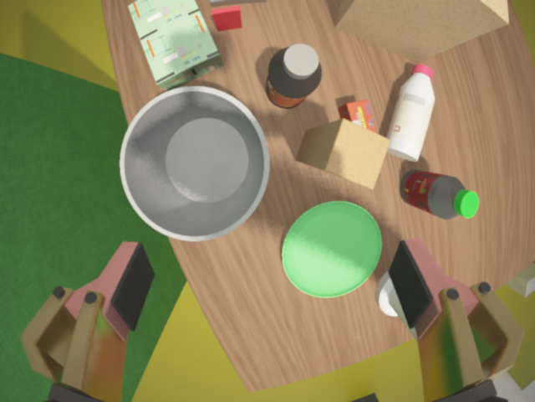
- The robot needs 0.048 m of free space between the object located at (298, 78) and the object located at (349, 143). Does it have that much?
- No
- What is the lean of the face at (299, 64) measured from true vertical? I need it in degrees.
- 90 degrees
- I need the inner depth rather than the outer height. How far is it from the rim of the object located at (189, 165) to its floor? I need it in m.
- 0.085 m
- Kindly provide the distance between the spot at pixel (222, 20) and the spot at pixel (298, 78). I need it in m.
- 0.150 m
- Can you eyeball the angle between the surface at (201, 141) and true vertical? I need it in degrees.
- 90 degrees
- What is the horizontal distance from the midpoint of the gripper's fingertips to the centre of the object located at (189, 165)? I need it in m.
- 0.074 m
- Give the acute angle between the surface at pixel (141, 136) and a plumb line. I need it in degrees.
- 5 degrees
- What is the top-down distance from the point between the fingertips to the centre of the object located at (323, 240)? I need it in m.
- 0.139 m
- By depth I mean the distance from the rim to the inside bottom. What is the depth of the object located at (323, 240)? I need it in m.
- 0.012 m
